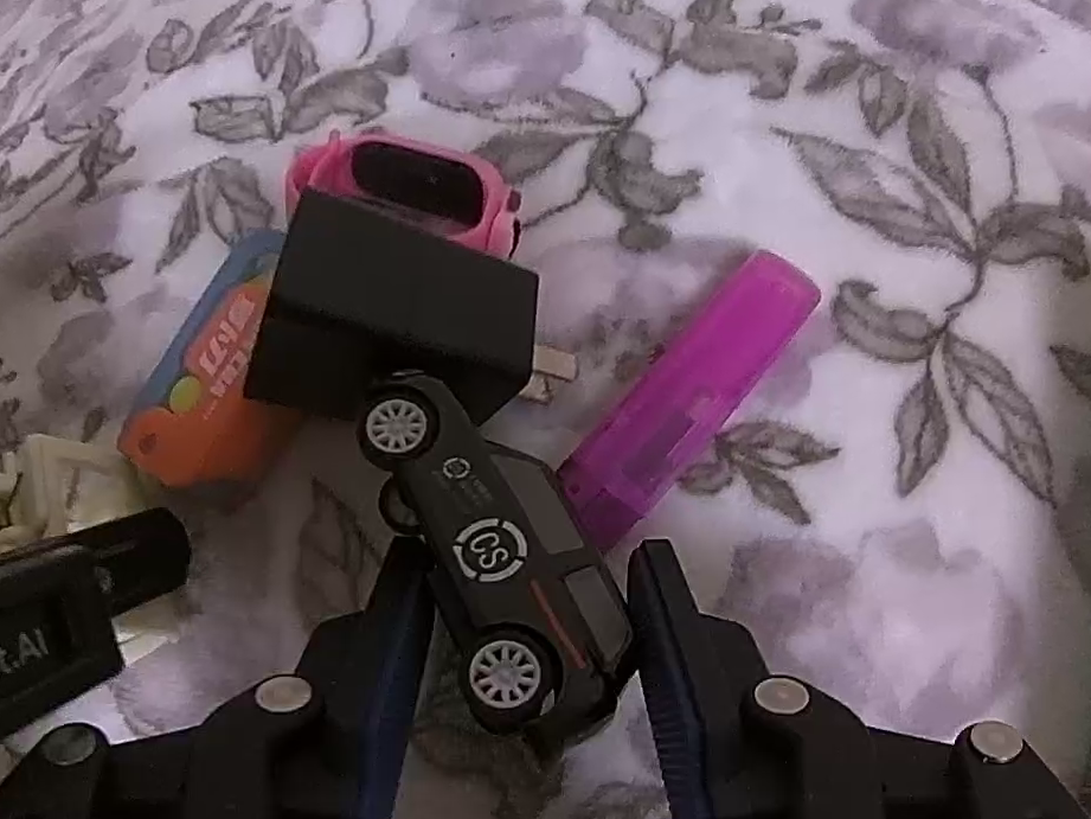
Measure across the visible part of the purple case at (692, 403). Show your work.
True size ≈ 2.0 cm
Edges: (649, 366), (721, 428)
Size in pixels = √((721 − 649)² + (428 − 366)²) = 95 px
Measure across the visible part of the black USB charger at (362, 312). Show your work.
True size ≈ 4.8 cm
Edges: (270, 289), (533, 355)
Size in pixels = √((533 − 270)² + (355 − 289)²) = 271 px
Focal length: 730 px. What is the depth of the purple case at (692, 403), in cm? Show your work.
Distance from the camera = focal length × true size ÷ size in pixels = 730 × 2.0 ÷ 95 = 15.4 cm
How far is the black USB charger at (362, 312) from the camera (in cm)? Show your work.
Distance from the camera = focal length × true size ÷ size in pixels = 730 × 4.8 ÷ 271 = 12.9 cm
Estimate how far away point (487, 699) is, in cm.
9.2
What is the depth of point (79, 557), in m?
0.079
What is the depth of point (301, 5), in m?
0.268
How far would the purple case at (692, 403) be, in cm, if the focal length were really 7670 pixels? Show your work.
Distance from the camera = focal length × true size ÷ size in pixels = 7670 × 2.0 ÷ 95 = 161.5 cm
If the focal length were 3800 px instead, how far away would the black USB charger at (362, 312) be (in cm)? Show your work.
Distance from the camera = focal length × true size ÷ size in pixels = 3800 × 4.8 ÷ 271 = 67.3 cm
